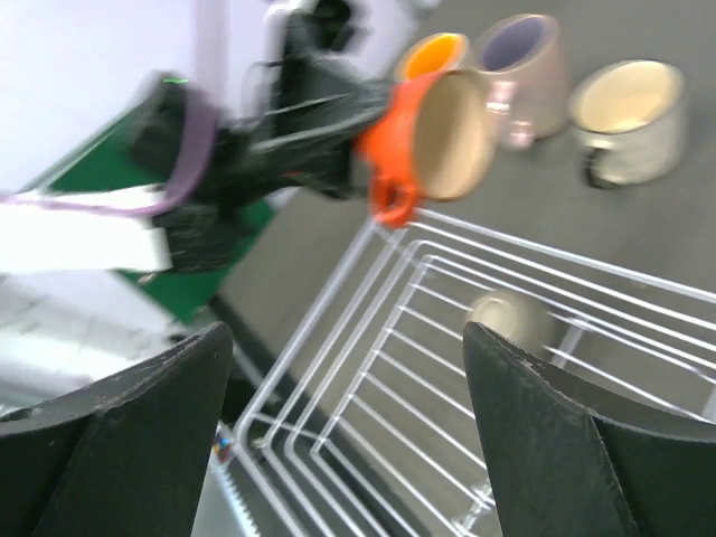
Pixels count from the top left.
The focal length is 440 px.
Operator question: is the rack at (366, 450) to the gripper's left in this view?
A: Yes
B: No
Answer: B
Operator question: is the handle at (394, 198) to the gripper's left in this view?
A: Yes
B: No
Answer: B
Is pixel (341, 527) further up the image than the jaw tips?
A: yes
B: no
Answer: B
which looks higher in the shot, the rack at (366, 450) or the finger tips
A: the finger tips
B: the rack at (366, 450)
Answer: A
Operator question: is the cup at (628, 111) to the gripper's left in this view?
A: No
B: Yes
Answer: A
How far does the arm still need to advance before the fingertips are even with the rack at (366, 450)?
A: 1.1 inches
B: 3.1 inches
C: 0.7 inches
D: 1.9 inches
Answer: B
